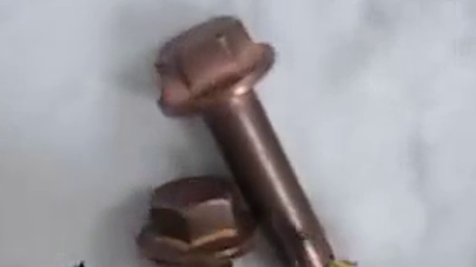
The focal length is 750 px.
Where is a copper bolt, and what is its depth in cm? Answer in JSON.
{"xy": [211, 65], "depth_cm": 11.5}
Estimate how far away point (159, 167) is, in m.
0.132
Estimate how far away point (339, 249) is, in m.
0.140
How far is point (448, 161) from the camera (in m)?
0.140
